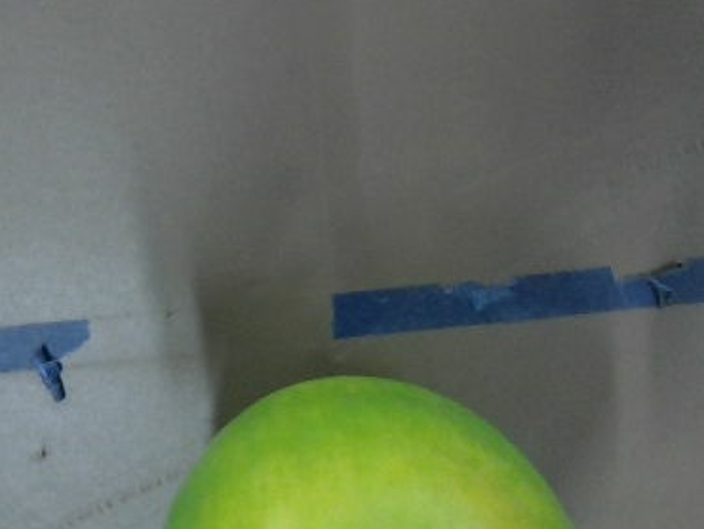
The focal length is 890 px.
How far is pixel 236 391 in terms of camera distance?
18.6cm

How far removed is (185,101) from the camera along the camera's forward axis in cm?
17.0

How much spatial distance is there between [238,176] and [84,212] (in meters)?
0.032

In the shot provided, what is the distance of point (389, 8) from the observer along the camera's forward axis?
16.9cm

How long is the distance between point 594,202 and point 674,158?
0.059 ft

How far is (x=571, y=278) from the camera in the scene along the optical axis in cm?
18.6

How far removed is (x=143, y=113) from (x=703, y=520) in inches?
5.98

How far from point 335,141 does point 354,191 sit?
11 mm

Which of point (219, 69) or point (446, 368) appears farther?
point (446, 368)

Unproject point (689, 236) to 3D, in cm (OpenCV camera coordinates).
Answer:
(7.0, -0.6, 18.7)

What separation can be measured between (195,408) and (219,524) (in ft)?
0.167

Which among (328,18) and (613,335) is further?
(613,335)

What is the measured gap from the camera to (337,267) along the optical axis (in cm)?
18.1

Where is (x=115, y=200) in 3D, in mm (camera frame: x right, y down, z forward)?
(-47, -13, 173)

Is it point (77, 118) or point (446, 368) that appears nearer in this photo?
point (77, 118)

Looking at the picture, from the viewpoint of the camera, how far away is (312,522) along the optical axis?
133mm

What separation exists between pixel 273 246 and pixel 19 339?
5.6 centimetres

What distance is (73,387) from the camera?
0.599 feet

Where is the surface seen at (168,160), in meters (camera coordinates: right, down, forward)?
(-0.036, -0.020, 0.172)

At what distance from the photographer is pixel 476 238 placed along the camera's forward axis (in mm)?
182

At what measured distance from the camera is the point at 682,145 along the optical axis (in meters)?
0.181
